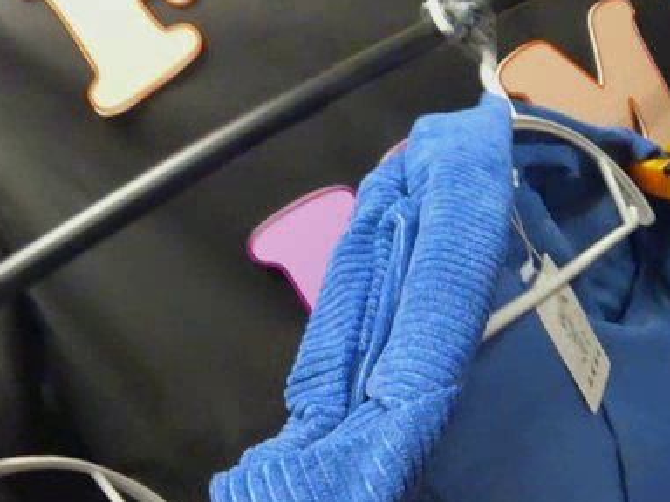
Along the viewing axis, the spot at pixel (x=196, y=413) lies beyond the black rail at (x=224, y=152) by 445 mm.
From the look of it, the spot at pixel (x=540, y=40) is 705 mm from the camera.
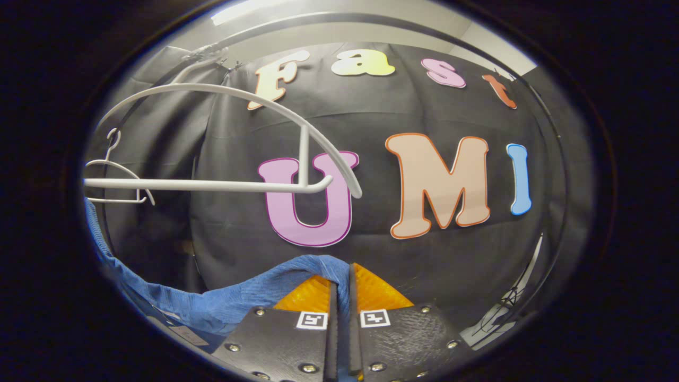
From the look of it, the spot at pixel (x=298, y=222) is 470 mm from the camera.
